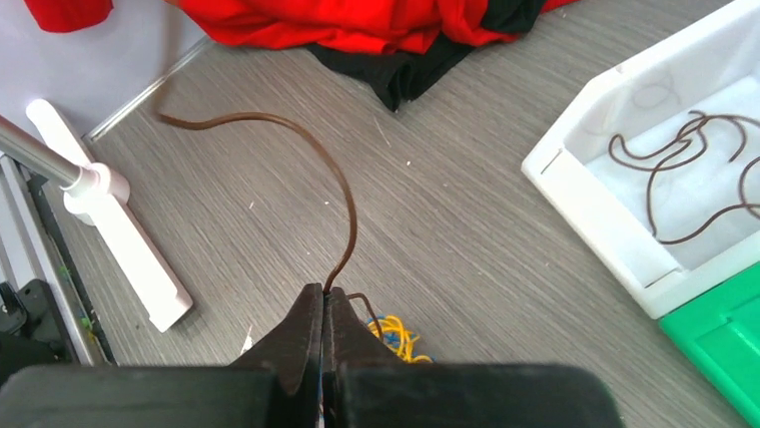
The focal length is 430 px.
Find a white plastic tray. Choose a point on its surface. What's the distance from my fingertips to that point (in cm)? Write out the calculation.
Where the fingertips would meet: at (321, 295), depth ≈ 14.9 cm
White plastic tray: at (696, 72), depth ≈ 26.3 cm
Ahead = object depth − fingertip depth = 26.3 − 14.9 = 11.4 cm
Right of the fingertips ≈ 22.8 cm
Down from the fingertips ≈ -12.3 cm
Total distance = √(ahead² + right² + down²) = √(11.4² + 22.8² + (-12.3)²) = 28.3 cm
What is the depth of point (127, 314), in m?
0.372
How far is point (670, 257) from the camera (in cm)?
22.3
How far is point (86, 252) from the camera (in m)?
0.419
